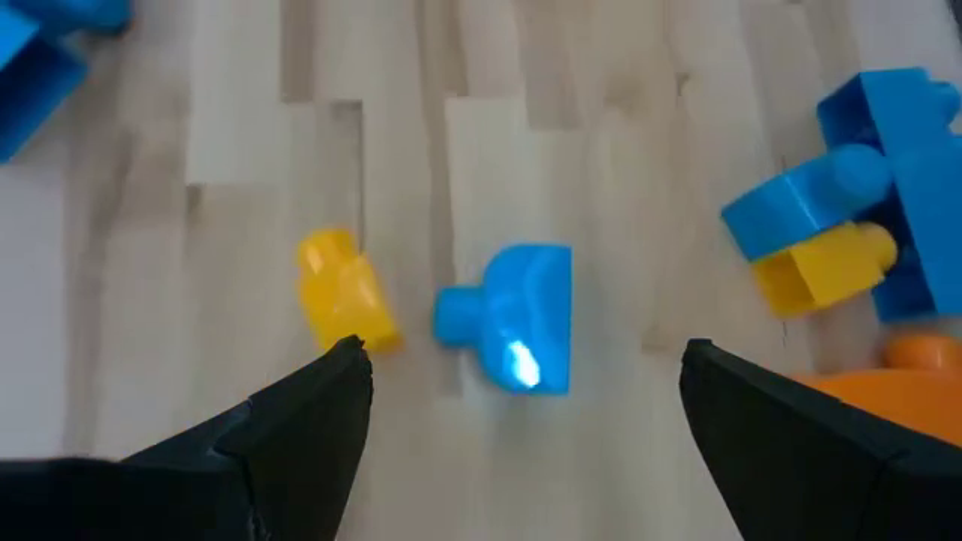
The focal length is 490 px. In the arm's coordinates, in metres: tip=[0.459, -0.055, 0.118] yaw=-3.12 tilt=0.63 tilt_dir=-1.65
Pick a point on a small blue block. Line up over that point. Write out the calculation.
Small blue block: pixel (505, 317)
Going straight down, the gripper lands at: (492, 385)
Gap right in the picture ≈ 0.005 m
Gap up in the picture ≈ 0.027 m
Picture right, in the arm's axes = (cos(yaw), sin(yaw)) = (cos(-3.12), sin(-3.12)) = (-1.000, -0.022)
Picture up, in the arm's axes = (-sin(yaw), cos(yaw)) = (0.022, -1.000)
Move = gap right × picture right + gap up × picture up = 0.005 × (-1.000, -0.022) + 0.027 × (0.022, -1.000) = (-0.004, -0.027) m
Goal = tip + move = (0.459, -0.055) + (-0.004, -0.027) = (0.455, -0.082) m
Length of the move = √((-0.004)² + (-0.027)²) = 0.027 m
Lined up to begin with (within 0.02 m)? 0.027 ≥ 0.02, so no
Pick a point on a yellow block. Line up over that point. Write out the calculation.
Yellow block: pixel (833, 265)
Going straight down, the gripper lands at: (492, 385)
Gap right in the picture ≈ 0.157 m
Gap up in the picture ≈ 0.054 m
Picture right, in the arm's axes = (cos(yaw), sin(yaw)) = (cos(-3.12), sin(-3.12)) = (-1.000, -0.022)
Picture up, in the arm's axes = (-sin(yaw), cos(yaw)) = (0.022, -1.000)
Move = gap right × picture right + gap up × picture up = 0.157 × (-1.000, -0.022) + 0.054 × (0.022, -1.000) = (-0.156, -0.057) m
Goal = tip + move = (0.459, -0.055) + (-0.156, -0.057) = (0.303, -0.112) m
Length of the move = √((-0.156)² + (-0.057)²) = 0.166 m
Lined up to begin with (within 0.02 m)? 0.166 ≥ 0.02, so no
